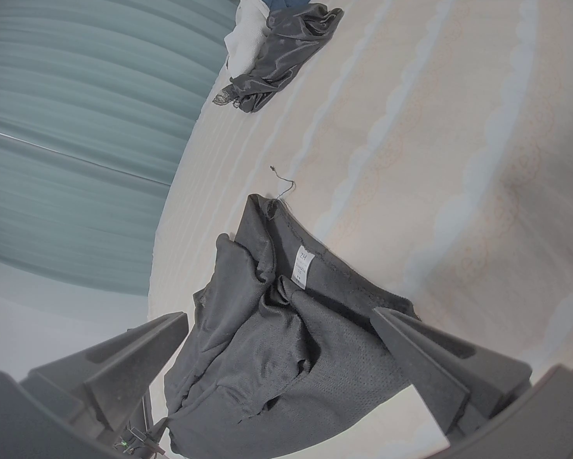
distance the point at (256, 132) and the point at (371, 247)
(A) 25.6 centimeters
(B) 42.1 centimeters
A

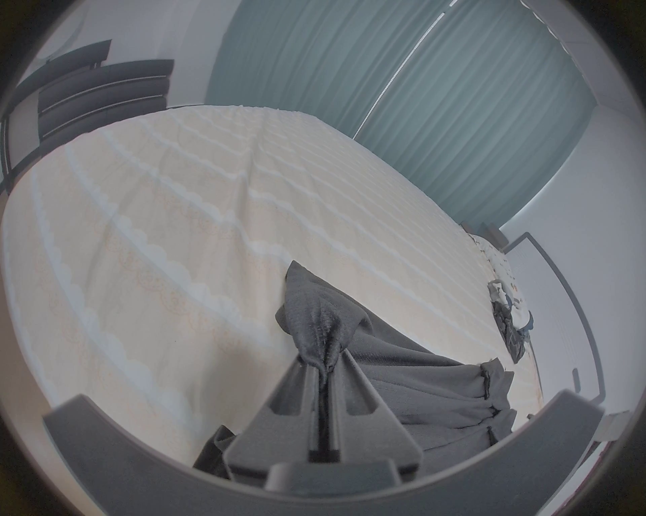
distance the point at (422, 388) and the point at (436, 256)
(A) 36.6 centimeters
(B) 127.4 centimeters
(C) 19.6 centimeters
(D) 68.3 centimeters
A

